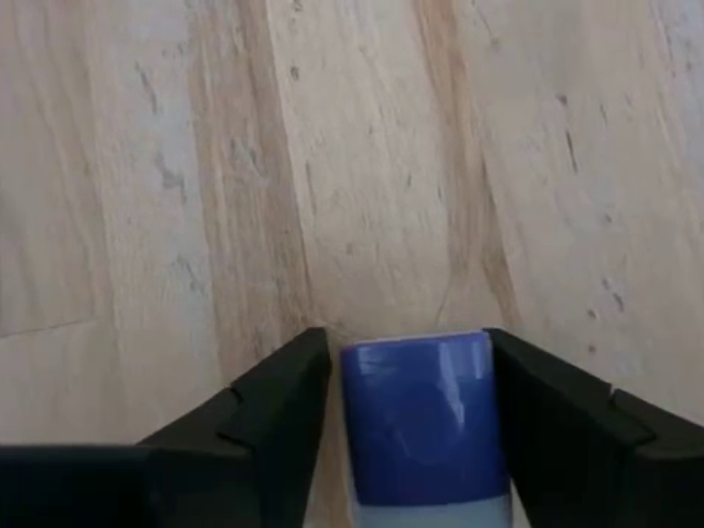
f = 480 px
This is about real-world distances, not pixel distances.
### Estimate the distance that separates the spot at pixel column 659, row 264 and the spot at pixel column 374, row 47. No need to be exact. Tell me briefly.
Straight line: 88 mm.

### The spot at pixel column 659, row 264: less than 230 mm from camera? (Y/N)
Y

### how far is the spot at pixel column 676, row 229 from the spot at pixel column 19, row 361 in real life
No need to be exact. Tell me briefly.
Just about 157 mm.

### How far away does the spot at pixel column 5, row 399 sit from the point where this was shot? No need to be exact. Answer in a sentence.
It's roughly 104 mm from the lens.

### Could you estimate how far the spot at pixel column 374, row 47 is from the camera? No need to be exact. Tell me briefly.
Approximately 118 mm.

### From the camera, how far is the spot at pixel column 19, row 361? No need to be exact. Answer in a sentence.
The depth is 104 mm.

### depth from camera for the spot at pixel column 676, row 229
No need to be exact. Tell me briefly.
Around 117 mm.

